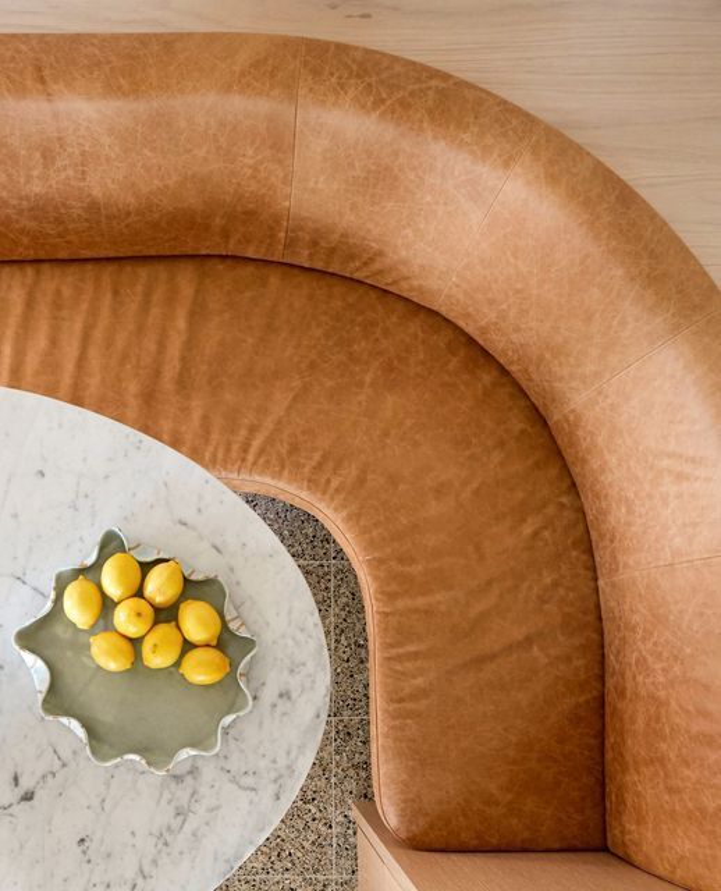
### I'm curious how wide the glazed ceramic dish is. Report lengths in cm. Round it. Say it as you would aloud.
thirty-three centimetres

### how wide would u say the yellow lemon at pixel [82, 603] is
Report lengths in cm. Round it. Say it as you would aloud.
six centimetres

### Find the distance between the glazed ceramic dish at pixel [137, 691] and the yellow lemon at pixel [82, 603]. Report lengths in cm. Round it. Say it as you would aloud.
sixteen centimetres

